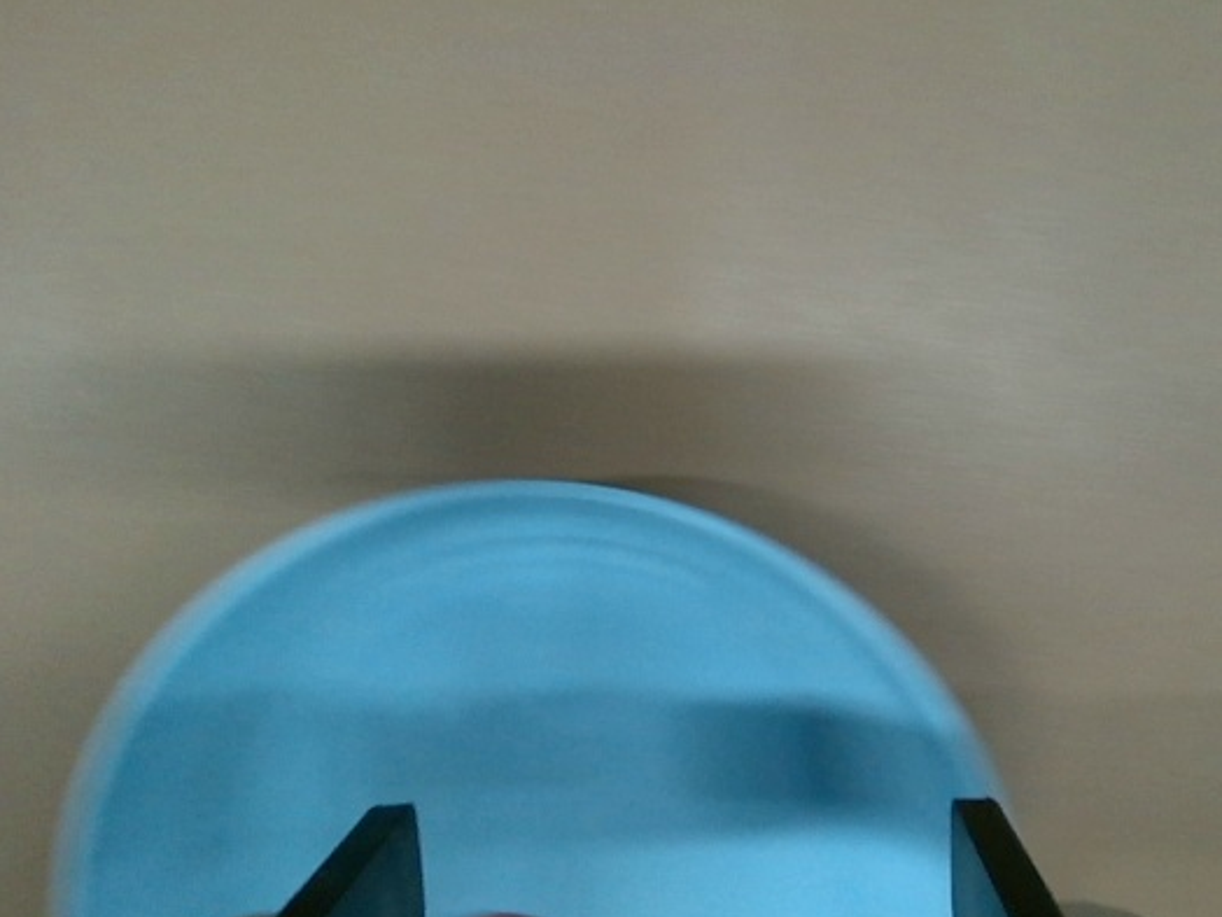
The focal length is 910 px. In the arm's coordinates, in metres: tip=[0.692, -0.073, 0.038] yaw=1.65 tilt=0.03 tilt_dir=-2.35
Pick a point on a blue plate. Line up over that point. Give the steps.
Blue plate: pixel (661, 743)
Where the gripper would land: (700, 732)
Error right in the image ≈ -0.009 m
Error up in the image ≈ -0.003 m
Image right, in the arm's axes = (cos(yaw), sin(yaw)) = (cos(1.65), sin(1.65)) = (-0.079, 0.997)
Image up, in the arm's axes = (-sin(yaw), cos(yaw)) = (-0.997, -0.079)
Move = error right · image right + error up · image up = -0.009 · (-0.079, 0.997) + (-0.003) · (-0.997, -0.079) = (0.004, -0.009) m
Target = tip + move = (0.692, -0.073) + (0.004, -0.009) = (0.696, -0.082) m
Distance to move = √(0.004² + (-0.009)²) = 0.010 m
Lined up to begin with (within 0.02 m)? 0.010 < 0.02, so yes
